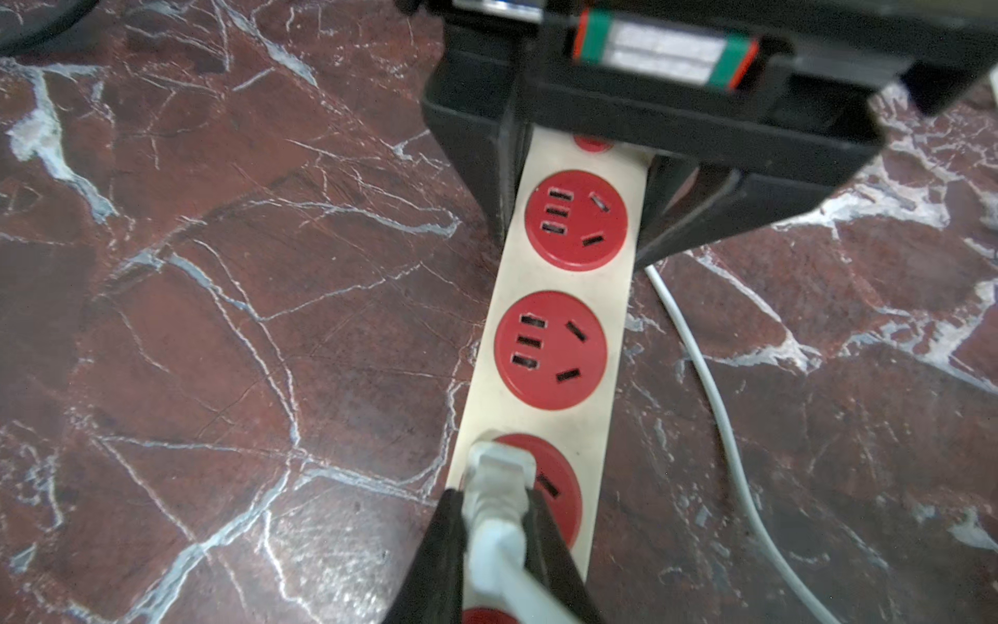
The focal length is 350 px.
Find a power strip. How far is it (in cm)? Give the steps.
Pixel: (573, 427)
Endpoints: (481, 341), (618, 361)
Size in the image = sqrt((618 - 481)^2 + (361 - 341)^2) = 138 px
Actual size: about 4.5 cm
Depth = focal length * actual size / size in the image = 350 * 4.5 / 138 = 11.4 cm
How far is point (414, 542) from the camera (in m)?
0.128
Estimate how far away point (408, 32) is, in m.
0.183
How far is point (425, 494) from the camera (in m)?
0.132
